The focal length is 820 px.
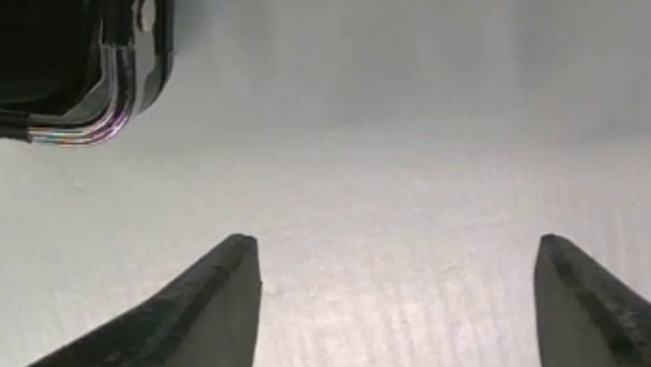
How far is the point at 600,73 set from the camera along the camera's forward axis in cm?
16.5

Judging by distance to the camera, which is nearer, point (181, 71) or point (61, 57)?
point (61, 57)

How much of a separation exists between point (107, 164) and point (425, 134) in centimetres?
7.0

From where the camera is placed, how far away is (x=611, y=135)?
0.169 m

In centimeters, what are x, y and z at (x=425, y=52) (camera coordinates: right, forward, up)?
(2.1, 16.9, 2.7)

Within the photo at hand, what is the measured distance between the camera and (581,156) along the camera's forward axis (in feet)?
0.563

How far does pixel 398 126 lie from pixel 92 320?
0.087 meters

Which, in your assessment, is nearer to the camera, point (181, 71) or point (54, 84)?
point (54, 84)

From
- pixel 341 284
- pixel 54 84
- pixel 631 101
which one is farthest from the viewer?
pixel 341 284

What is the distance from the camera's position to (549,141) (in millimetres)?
171

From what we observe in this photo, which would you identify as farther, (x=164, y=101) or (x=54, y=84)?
(x=164, y=101)

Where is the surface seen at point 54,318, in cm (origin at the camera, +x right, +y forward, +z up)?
(-6.3, 20.1, -3.2)

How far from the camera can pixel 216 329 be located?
0.113 meters

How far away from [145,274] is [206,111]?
4.2 centimetres

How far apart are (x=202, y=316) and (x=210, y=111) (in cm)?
8.0

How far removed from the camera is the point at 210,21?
0.172 metres

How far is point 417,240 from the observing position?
0.599 ft

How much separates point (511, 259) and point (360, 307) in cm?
3.6

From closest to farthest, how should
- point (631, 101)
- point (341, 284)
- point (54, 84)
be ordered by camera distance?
point (54, 84) → point (631, 101) → point (341, 284)

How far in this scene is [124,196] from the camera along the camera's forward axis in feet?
0.617

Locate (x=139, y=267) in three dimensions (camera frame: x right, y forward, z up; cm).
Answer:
(-4.2, 19.3, -1.9)

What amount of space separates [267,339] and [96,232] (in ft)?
0.151

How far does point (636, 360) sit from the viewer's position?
86mm
